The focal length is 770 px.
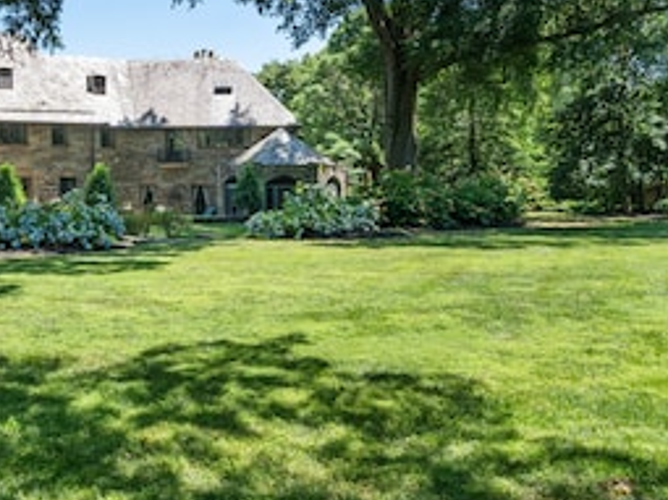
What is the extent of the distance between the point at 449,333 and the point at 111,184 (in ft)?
82.0

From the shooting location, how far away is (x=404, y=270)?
34.1ft

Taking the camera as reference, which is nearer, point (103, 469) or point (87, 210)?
point (103, 469)

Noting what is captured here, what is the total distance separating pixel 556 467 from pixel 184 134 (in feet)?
99.0

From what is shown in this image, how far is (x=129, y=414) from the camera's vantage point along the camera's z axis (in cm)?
425

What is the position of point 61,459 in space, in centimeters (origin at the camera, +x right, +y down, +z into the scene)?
(-129, 98, 361)

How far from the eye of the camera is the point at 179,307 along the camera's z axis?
737 cm

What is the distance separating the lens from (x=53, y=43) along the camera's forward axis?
14.2m

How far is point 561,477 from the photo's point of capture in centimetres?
382

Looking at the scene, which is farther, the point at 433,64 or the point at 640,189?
the point at 640,189

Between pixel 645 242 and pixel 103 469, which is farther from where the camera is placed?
pixel 645 242

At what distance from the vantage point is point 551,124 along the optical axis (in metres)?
34.1

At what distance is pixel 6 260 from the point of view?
421 inches

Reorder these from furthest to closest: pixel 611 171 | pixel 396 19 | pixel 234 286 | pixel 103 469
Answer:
pixel 611 171
pixel 396 19
pixel 234 286
pixel 103 469

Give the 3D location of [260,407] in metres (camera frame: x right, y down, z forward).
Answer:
(-0.45, 0.87, 4.52)

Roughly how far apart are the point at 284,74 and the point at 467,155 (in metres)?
21.5

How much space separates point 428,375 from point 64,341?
265cm

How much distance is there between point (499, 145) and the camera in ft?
116

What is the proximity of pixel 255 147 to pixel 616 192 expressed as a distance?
552 inches

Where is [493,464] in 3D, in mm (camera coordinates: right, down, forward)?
(669, 939, 3905)

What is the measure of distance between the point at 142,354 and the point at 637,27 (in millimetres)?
19433

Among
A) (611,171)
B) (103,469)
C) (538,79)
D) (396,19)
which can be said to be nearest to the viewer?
(103,469)

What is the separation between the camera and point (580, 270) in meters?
10.3
